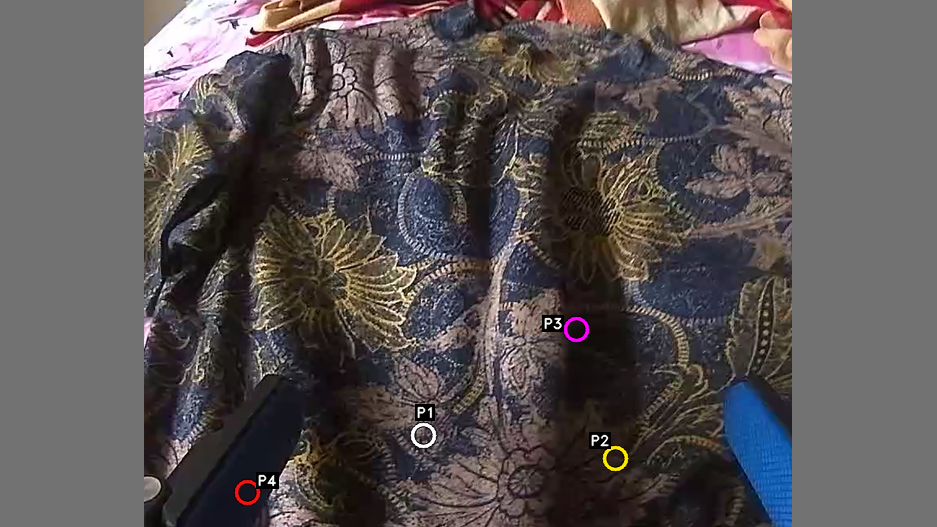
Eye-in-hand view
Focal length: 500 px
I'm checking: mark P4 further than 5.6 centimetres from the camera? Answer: Yes
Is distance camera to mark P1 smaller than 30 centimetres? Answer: Yes
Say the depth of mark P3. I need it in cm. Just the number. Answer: 22.6
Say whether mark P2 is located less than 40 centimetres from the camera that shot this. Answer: Yes
